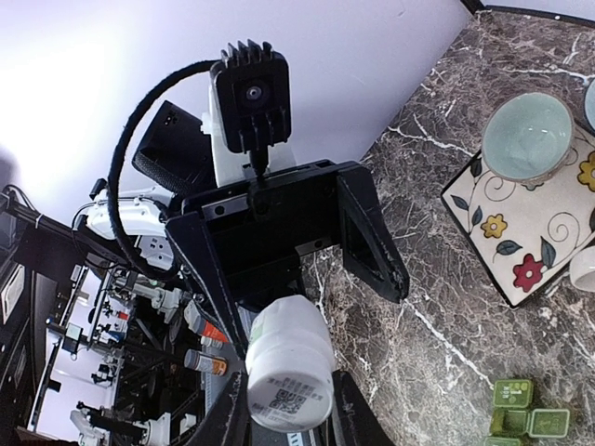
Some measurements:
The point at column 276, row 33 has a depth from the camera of 544 mm.
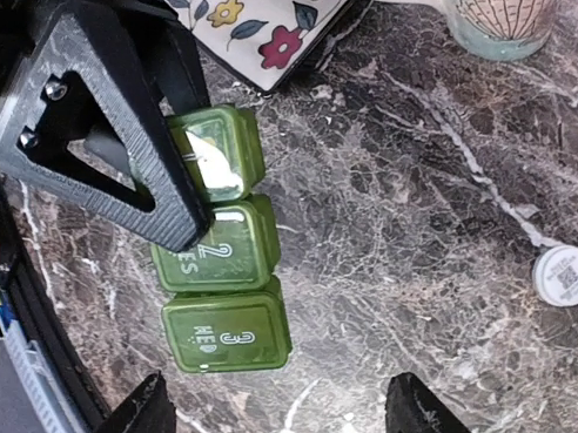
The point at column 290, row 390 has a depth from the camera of 248 mm.
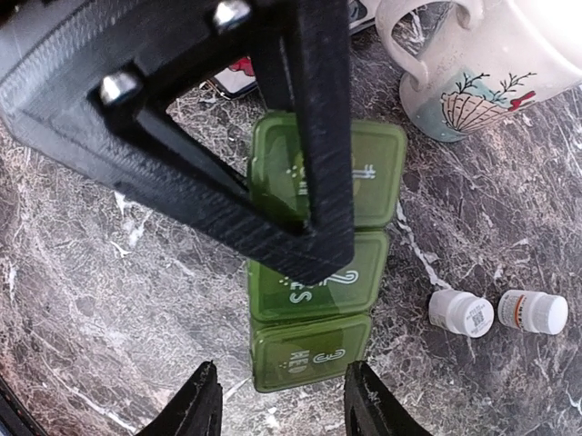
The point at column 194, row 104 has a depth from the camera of 212 mm.
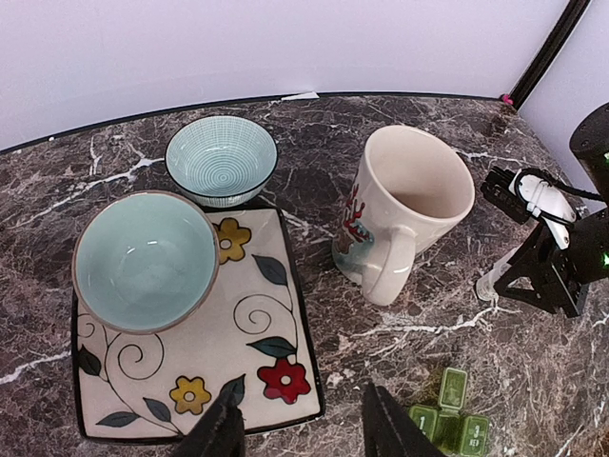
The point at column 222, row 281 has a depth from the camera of 293 mm.
